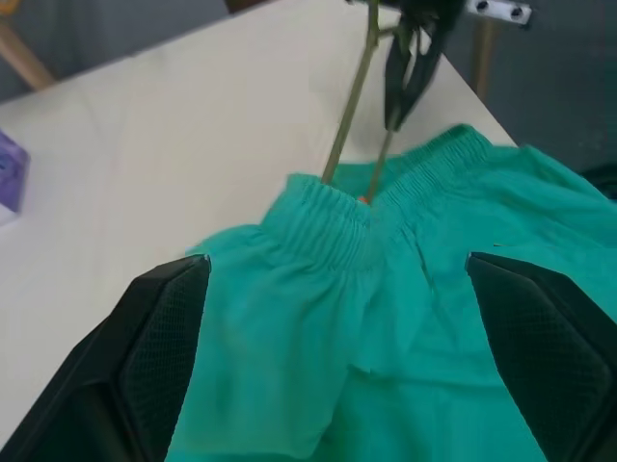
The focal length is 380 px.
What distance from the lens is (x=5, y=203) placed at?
1.404 ft

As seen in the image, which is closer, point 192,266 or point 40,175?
point 192,266

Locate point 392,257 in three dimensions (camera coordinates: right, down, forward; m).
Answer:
(0.055, 0.017, 0.252)

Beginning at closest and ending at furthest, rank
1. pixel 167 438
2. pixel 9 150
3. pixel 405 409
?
pixel 167 438
pixel 405 409
pixel 9 150

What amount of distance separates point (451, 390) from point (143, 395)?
18.9 cm

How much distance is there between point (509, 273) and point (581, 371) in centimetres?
2.6

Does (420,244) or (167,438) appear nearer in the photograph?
(167,438)

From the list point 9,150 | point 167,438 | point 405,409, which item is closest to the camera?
point 167,438

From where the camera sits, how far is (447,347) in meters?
0.219

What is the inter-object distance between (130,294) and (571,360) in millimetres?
82

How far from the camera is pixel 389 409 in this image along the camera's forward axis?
0.689 feet

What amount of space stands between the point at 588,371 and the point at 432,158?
257 mm

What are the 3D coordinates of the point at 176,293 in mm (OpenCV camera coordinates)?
(-28, 13, 80)

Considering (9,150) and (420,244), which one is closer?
(420,244)

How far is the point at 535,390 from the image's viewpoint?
0.077 metres

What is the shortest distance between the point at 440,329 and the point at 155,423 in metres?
0.191

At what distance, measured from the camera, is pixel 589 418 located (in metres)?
0.061

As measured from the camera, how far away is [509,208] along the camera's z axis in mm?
271

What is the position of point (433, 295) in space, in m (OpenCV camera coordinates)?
(0.078, 0.041, 0.239)

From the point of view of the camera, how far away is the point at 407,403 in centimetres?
20.9

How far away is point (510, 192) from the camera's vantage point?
0.271 metres

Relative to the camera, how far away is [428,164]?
0.295 metres

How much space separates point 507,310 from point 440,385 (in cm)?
14.5
